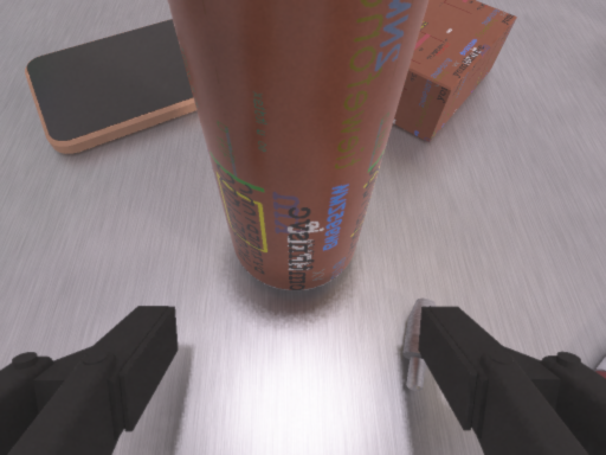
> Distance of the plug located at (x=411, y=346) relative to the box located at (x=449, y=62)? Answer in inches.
About 5.1 in.
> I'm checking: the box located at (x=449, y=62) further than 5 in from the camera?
yep
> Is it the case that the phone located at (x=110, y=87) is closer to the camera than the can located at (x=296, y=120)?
nope
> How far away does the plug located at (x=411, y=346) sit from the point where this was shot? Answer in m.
Maybe 0.137 m.
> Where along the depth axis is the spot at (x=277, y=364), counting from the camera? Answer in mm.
Roughly 142 mm from the viewpoint.
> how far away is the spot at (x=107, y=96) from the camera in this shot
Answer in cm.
The spot at (x=107, y=96) sits about 20.1 cm away.
